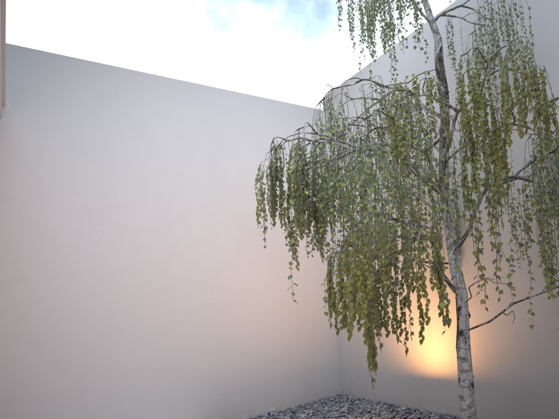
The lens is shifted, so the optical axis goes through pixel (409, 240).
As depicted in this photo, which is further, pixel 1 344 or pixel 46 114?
pixel 46 114

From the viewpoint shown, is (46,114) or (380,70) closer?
(46,114)

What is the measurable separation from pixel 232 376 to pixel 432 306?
2.00 meters

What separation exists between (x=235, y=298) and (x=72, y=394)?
140 centimetres

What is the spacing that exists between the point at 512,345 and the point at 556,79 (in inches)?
73.5

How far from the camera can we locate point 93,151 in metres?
3.80

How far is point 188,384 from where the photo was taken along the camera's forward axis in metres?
4.03

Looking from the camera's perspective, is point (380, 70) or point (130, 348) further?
point (380, 70)

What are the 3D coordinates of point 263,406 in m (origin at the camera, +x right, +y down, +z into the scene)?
(-1.38, 1.61, 4.44)

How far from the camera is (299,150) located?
8.55 feet

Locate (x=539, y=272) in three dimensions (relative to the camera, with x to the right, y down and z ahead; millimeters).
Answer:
(904, 221, 3169)

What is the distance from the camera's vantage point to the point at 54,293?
3509 millimetres

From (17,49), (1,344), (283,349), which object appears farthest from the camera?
(283,349)

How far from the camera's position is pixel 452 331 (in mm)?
3771

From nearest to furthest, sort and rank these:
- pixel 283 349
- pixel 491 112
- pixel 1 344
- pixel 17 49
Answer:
pixel 491 112 → pixel 1 344 → pixel 17 49 → pixel 283 349

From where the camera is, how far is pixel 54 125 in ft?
12.0

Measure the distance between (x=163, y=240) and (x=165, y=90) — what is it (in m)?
1.40

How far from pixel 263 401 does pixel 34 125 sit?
9.98 feet

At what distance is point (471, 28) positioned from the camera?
3.66m

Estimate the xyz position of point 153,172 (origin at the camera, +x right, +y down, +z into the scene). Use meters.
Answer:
(-2.28, -0.61, 4.07)

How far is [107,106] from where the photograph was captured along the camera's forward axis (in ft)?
12.8

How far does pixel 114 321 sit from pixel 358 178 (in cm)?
287

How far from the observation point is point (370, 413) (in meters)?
4.06
